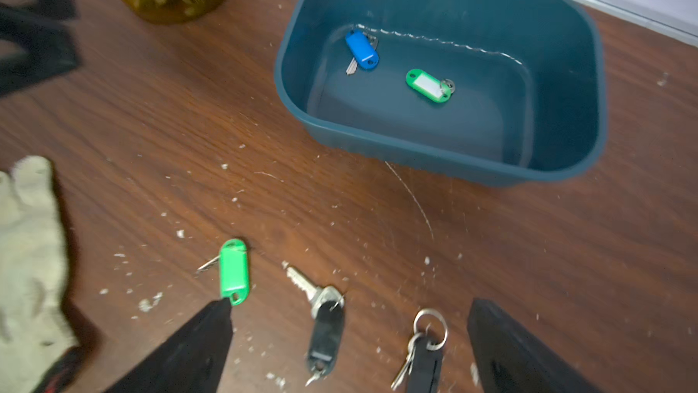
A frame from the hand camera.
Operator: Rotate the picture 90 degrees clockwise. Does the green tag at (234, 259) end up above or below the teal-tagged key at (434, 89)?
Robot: above
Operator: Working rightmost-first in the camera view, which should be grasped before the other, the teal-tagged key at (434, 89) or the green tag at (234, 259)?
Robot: the teal-tagged key
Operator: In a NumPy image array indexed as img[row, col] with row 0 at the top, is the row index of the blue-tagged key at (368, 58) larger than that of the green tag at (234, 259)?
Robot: no
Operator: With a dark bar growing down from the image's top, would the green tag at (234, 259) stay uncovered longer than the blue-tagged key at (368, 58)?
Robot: yes
